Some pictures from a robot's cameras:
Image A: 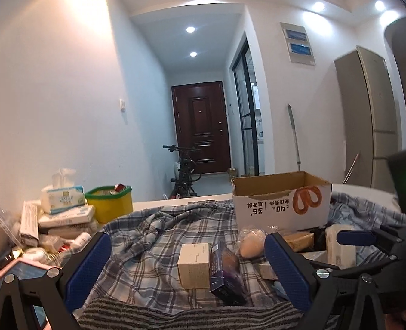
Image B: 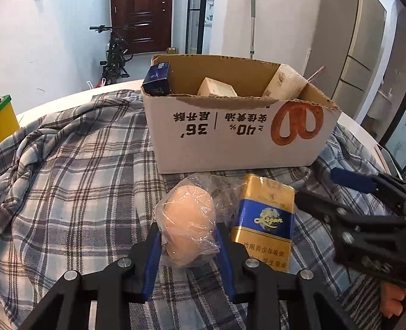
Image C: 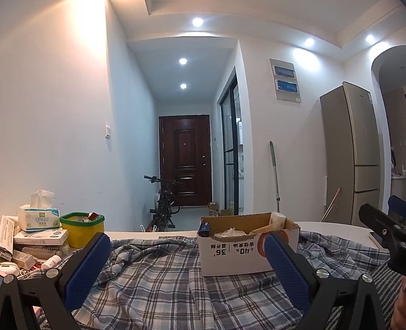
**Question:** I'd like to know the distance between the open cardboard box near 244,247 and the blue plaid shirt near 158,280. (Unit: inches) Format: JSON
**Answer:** {"estimate_in": 7.3}

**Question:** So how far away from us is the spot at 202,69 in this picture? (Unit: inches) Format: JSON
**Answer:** {"estimate_in": 101.5}

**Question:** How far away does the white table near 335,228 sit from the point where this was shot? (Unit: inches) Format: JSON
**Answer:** {"estimate_in": 21.1}

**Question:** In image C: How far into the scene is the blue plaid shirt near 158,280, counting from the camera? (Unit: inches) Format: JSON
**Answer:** {"estimate_in": 12.2}

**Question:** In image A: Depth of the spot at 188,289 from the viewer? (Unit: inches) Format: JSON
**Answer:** {"estimate_in": 8.7}

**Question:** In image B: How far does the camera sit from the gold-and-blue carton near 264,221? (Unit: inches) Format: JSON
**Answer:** {"estimate_in": 5.4}

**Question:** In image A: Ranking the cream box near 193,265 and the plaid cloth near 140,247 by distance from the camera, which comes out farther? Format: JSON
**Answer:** {"estimate": "plaid cloth"}

